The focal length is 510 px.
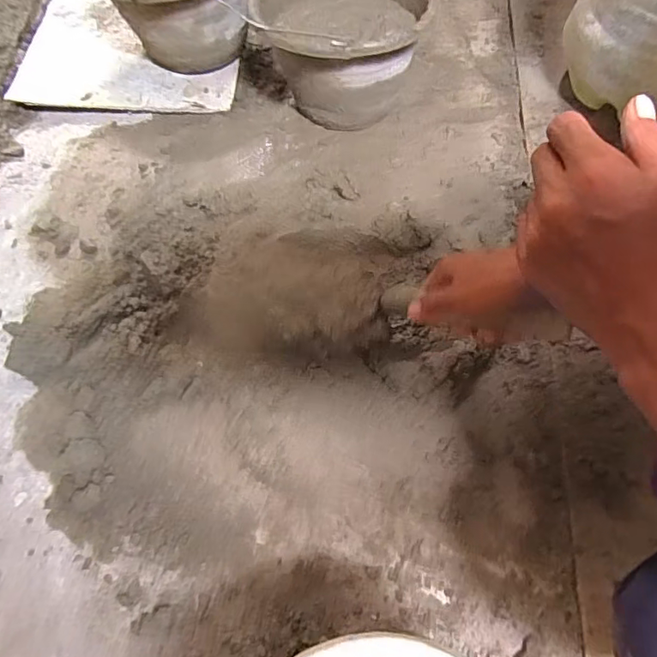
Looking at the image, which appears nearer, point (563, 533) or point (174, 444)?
point (563, 533)

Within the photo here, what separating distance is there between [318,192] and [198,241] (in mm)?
160

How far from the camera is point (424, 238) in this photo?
610mm

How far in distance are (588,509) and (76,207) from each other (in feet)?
2.42

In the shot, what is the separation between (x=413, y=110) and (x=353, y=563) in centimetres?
62.7

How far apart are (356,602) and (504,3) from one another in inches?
36.71

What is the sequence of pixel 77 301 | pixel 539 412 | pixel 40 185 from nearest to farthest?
pixel 539 412 < pixel 77 301 < pixel 40 185

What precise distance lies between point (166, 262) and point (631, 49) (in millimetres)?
615

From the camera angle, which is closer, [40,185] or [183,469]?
[183,469]

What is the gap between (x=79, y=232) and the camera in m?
0.71

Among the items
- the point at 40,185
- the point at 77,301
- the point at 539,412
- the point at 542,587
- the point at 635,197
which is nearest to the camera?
the point at 635,197

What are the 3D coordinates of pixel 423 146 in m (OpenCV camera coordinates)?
(0.142, -0.271, 0.732)

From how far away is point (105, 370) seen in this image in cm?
60.5

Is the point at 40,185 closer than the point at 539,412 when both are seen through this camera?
No

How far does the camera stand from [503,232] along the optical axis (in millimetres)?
665

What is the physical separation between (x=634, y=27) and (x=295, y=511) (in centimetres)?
67.9

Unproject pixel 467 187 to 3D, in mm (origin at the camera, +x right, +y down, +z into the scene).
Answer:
(198, -201, 698)

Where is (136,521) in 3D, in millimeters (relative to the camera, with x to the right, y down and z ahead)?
(-197, 200, 558)

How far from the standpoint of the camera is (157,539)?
0.55 m

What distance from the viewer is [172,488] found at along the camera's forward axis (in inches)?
22.40

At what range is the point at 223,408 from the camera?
1.962 feet

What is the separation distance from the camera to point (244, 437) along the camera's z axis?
58.6 centimetres

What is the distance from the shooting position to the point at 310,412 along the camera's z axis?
592 millimetres
